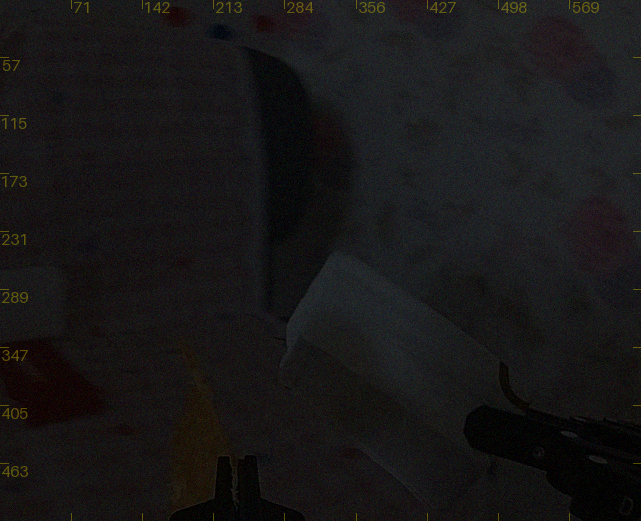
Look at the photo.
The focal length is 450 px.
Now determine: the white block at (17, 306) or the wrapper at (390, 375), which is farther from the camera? the white block
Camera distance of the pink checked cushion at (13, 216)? 35.0 cm
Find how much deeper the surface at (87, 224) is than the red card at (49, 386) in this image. 11.5 cm
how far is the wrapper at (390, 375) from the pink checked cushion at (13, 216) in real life 36.5 cm
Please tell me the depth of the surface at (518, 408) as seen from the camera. 16.8 cm
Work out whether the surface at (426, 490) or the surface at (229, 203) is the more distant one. the surface at (229, 203)
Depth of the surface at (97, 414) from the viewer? 28.5 cm
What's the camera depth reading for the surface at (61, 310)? 38.5 cm
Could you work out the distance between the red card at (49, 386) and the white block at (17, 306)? 10.9 cm
